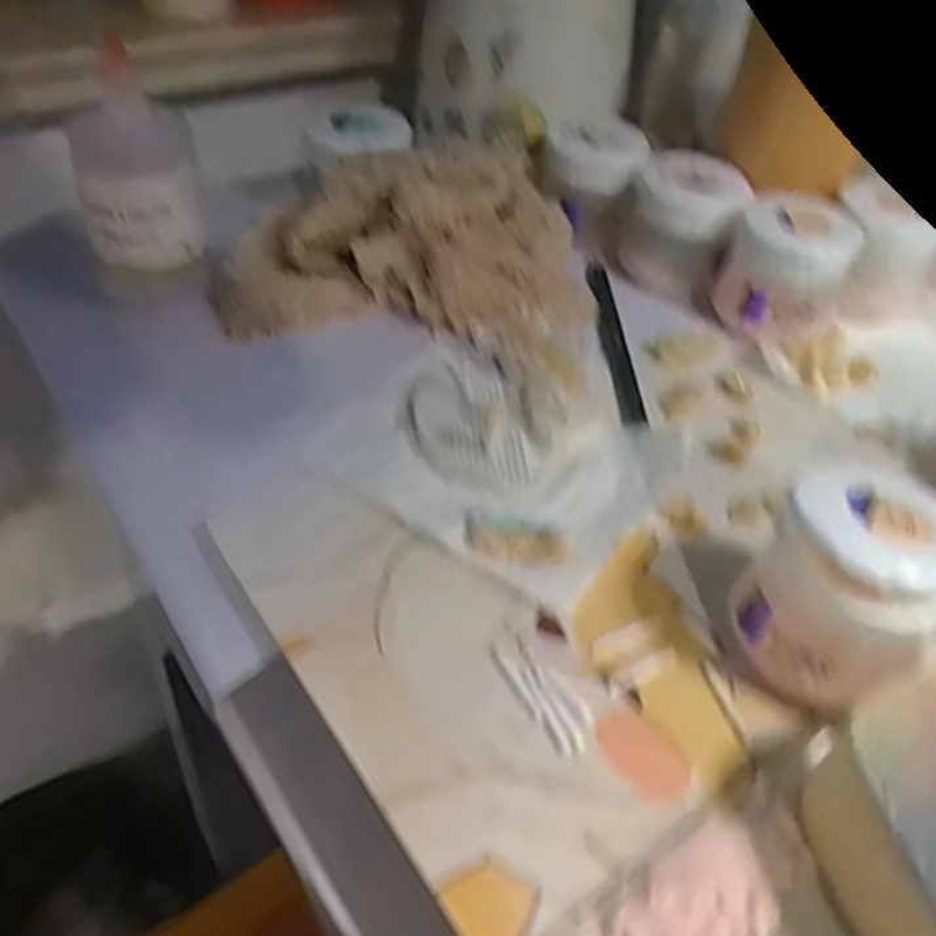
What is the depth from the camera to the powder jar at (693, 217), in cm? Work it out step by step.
Edge pixels: (710, 155), (643, 287)
Actual span across the view ≈ 7.0 cm
Apparent span = √((710 − 643)² + (287 − 155)²) = 148 px
Focal length ≈ 880 px
Distance from the camera = focal length × actual span / apparent span = 880 × 7.0 / 148 = 41.6 cm
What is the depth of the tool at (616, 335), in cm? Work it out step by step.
Edge pixels: (590, 262), (636, 425)
Actual span across the view ≈ 7.2 cm
Apparent span = √((636 − 590)² + (425 − 262)²) = 169 px
Distance from the camera = focal length × actual span / apparent span = 880 × 7.2 / 169 = 37.5 cm
